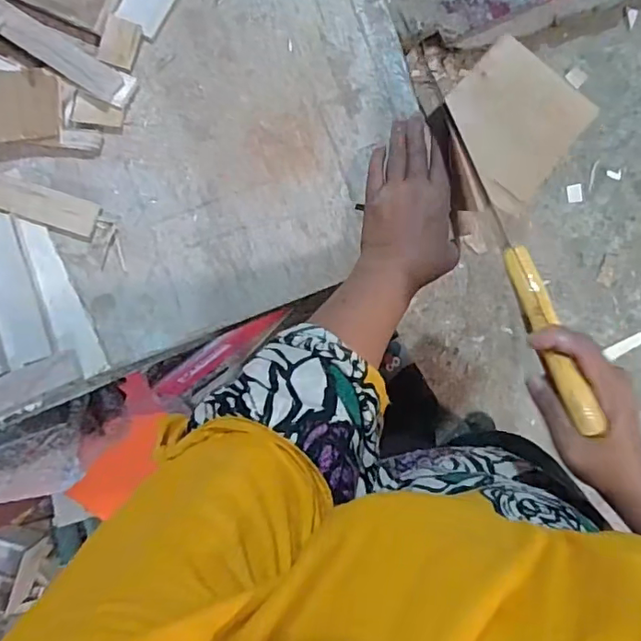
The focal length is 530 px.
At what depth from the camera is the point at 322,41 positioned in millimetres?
502

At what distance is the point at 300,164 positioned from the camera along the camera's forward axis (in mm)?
512

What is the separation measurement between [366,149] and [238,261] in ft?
0.534

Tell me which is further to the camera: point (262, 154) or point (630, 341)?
point (630, 341)

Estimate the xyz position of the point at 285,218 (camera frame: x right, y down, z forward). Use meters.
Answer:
(-0.029, -0.100, 0.517)

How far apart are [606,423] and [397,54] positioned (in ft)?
1.255

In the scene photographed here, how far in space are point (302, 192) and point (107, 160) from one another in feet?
0.600

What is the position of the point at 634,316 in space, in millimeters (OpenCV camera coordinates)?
(712, -11, 1101)

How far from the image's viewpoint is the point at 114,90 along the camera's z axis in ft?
1.698

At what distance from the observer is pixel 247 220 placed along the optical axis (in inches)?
20.56

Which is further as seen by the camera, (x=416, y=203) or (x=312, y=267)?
(x=312, y=267)

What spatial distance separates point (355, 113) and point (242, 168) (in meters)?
0.121

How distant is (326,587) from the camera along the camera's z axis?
224 millimetres

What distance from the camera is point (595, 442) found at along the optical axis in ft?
1.108

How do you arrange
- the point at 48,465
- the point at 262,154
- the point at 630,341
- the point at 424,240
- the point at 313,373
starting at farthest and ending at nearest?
the point at 630,341, the point at 48,465, the point at 262,154, the point at 424,240, the point at 313,373

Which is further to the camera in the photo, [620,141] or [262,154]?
[620,141]

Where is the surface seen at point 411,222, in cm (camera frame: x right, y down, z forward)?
(8.5, -9.1, 46.8)

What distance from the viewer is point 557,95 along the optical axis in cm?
45.9

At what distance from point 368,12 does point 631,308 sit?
93.7 cm

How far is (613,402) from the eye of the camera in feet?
1.099

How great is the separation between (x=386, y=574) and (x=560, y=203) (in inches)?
43.23

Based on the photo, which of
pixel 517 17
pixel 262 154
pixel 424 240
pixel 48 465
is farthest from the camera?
pixel 517 17

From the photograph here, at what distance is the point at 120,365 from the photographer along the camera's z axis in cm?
54.7
